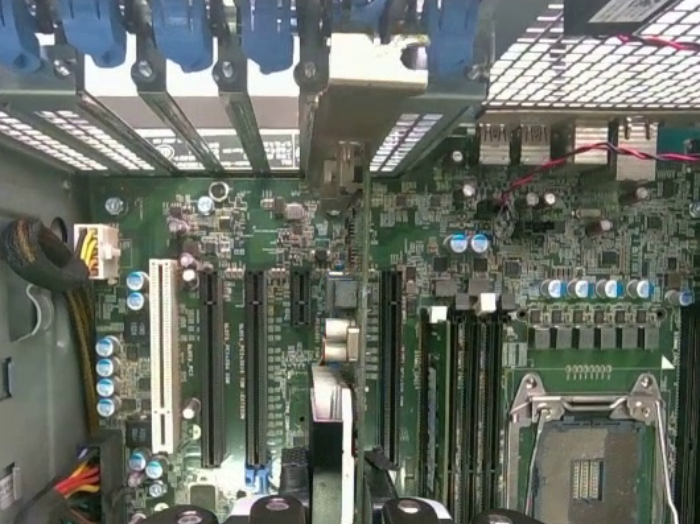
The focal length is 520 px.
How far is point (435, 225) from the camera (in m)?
0.239
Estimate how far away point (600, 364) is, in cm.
24.3
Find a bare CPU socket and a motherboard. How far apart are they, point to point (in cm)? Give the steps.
Bare CPU socket: at (587, 475), depth ≈ 24.5 cm
Motherboard: at (548, 244), depth ≈ 24.0 cm
Gap across the image ≈ 11.1 cm
Depth gap = 24.5 − 24.0 = 0.5 cm
Total distance = √(gap across the image² + depth gap²) = √(11.1² + 0.5²) = 11.1 cm
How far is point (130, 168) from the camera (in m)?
0.220
